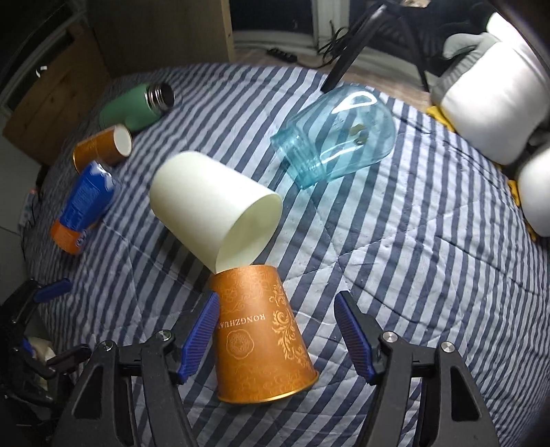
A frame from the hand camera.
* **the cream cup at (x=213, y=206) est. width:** 66 mm
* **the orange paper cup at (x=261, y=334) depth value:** 115 mm
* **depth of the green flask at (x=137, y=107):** 217 mm
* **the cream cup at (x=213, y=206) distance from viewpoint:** 127 mm
